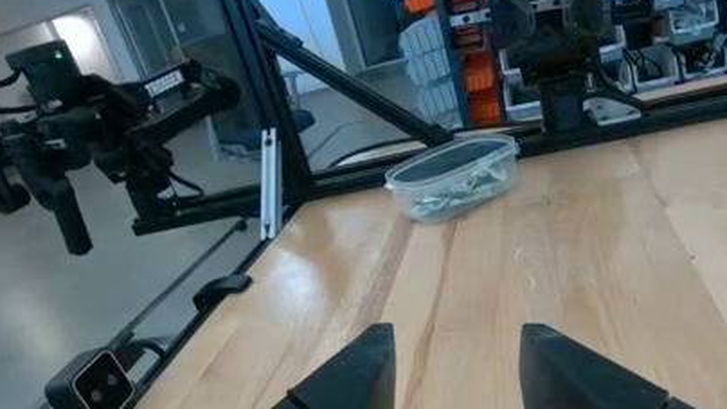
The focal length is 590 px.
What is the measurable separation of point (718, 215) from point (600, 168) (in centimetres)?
17.4

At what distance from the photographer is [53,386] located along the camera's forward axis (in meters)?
0.403

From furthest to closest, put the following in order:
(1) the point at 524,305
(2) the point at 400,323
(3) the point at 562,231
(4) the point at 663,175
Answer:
(4) the point at 663,175
(3) the point at 562,231
(2) the point at 400,323
(1) the point at 524,305

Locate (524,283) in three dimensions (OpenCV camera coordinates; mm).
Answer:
(124, 61, 439)

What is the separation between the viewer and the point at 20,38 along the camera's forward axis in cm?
501.1

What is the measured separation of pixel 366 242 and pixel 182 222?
14.61 inches

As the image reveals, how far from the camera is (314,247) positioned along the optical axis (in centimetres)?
64.3

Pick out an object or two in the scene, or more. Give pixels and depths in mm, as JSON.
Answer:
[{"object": "sachets", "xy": [459, 182], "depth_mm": 612}]

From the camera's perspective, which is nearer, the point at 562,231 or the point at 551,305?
the point at 551,305

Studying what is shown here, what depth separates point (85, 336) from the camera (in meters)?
2.738

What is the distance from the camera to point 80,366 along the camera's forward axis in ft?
1.368

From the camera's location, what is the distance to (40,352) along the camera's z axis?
2716 millimetres

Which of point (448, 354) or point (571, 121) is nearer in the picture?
point (448, 354)

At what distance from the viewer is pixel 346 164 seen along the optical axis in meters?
0.855

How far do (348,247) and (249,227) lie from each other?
0.783 ft

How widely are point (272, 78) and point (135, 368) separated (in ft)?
1.294

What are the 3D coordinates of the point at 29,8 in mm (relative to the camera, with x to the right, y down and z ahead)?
(-2678, -1570, 4960)

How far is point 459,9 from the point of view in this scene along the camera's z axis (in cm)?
253.0
